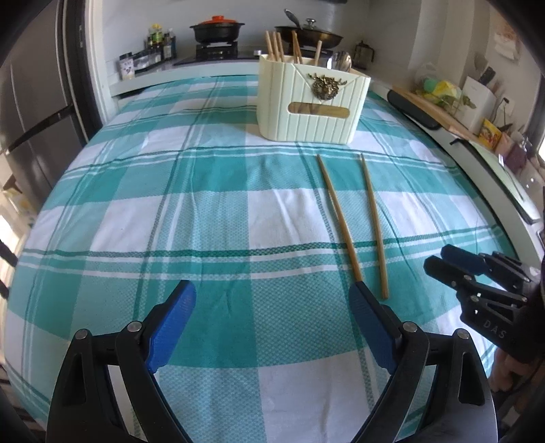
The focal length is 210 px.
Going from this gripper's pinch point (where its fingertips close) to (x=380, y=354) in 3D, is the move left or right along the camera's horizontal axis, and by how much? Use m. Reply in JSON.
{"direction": "right", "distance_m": 0.046}

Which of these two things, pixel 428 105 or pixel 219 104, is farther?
pixel 428 105

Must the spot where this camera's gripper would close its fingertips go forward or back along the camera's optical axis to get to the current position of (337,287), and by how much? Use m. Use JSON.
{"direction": "forward", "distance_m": 0.033}

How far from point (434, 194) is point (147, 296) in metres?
0.40

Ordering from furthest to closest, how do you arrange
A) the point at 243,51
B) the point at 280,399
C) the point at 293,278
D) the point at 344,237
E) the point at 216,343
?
the point at 243,51, the point at 344,237, the point at 293,278, the point at 216,343, the point at 280,399

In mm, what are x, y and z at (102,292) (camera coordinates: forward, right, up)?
(138, -152, -60)

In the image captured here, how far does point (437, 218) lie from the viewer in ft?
0.76

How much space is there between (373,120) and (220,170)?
0.40 m

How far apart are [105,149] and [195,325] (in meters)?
0.36

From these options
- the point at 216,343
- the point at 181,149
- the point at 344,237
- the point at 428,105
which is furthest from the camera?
the point at 428,105

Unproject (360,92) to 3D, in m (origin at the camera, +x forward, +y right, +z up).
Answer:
(0.243, 0.132, 0.196)

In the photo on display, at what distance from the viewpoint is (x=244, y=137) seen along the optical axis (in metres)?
0.30

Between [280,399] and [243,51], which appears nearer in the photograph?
[280,399]

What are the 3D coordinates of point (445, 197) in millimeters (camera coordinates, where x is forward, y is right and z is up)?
(267, 301, 49)

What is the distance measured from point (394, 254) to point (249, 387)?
182mm

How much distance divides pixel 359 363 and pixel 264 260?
4.59 inches

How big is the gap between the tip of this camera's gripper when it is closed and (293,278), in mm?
42

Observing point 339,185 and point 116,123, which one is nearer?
point 339,185

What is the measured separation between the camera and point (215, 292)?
0.15 meters

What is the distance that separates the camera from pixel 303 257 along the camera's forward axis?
0.18 metres

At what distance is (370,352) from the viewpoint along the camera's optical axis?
0.420 ft

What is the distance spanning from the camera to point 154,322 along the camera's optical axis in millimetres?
71

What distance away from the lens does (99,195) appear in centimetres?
21.1

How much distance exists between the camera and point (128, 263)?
0.16m

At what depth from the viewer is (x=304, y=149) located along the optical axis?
294 mm

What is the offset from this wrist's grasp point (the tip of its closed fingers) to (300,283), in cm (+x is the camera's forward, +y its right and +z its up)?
(3.4, 2.5, -1.2)

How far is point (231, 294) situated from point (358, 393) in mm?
126
